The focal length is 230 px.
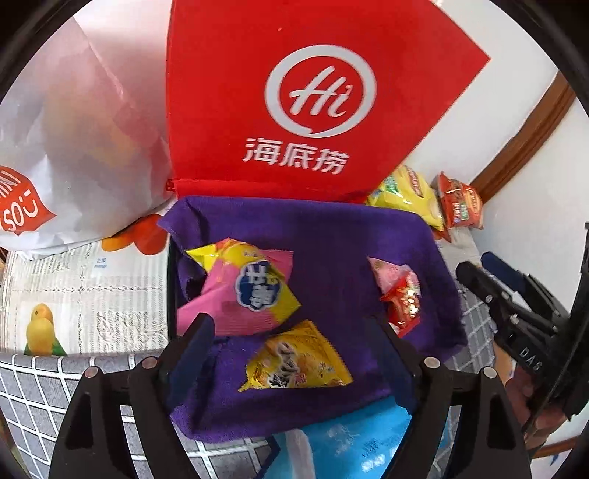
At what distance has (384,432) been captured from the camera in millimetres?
126

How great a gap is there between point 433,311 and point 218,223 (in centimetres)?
29.2

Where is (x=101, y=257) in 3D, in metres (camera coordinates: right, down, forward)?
(-0.198, 0.002, 0.175)

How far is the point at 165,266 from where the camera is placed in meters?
0.199

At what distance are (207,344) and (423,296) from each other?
278mm

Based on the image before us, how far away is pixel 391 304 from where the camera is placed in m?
0.222

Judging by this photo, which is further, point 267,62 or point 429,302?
point 429,302

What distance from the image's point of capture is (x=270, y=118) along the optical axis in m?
0.151

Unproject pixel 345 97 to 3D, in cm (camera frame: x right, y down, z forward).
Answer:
(4.2, -12.0, 13.7)

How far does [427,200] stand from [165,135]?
1.318ft

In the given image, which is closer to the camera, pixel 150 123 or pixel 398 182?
pixel 150 123

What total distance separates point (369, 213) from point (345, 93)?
0.537 ft

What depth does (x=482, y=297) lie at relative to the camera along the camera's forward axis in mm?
115

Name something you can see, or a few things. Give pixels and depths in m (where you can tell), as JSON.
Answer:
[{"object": "small red packet", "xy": [404, 306], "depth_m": 0.221}, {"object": "white plastic bag", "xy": [66, 147]}, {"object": "blue packet", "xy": [352, 442], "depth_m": 0.118}, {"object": "yellow packet", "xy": [297, 362]}, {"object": "pink-and-yellow packet", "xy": [247, 290], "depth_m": 0.143}, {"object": "purple cloth-lined bin", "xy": [331, 235], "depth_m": 0.266}]

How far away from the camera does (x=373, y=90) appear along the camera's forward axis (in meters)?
0.130

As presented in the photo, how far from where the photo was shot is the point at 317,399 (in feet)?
0.553

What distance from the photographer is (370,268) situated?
263 mm
